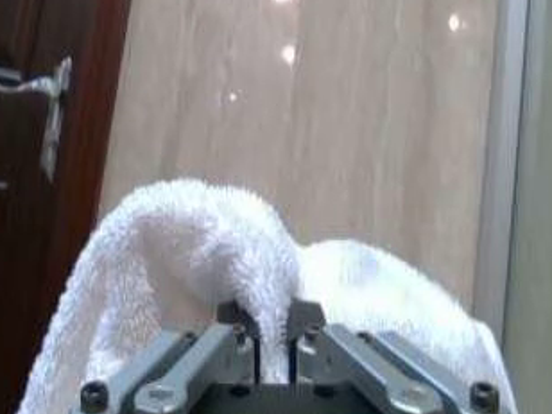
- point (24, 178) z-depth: 882 millimeters.
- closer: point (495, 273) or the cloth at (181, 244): The cloth at (181, 244).
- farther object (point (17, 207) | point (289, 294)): Point (17, 207).
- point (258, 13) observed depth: 793 millimeters.
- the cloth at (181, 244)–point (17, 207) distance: 761 millimeters.
